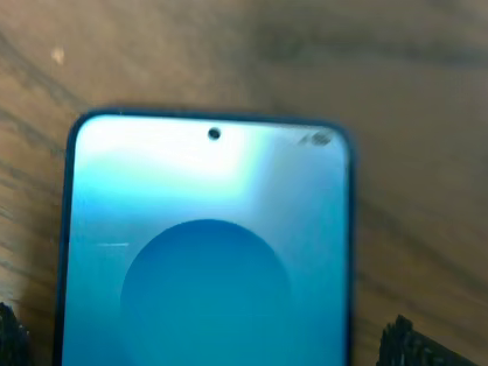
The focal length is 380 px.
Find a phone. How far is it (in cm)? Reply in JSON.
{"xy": [206, 293], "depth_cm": 9.8}
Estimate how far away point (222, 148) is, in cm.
10.1
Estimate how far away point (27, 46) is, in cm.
10.6
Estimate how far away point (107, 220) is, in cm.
9.8
